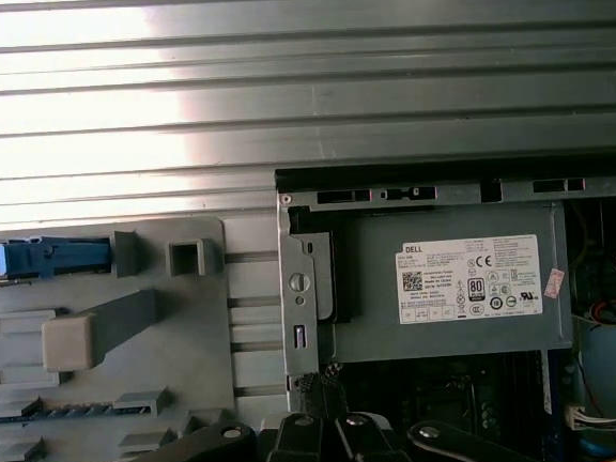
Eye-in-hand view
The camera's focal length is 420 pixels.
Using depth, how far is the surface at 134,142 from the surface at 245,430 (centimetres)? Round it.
That's roughly 33 cm.

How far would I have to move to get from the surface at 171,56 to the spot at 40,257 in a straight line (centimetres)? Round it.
About 23 cm apart.

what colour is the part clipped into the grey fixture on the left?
it's blue.

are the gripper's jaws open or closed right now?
looks closed, or nearly so

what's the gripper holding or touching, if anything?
it's hard to tell, but there's a small dark textured piece right at the tips of the jaws.

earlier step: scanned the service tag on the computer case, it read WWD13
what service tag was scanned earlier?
WWD13

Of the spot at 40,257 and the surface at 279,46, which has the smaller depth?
Pretty sure it's the spot at 40,257.

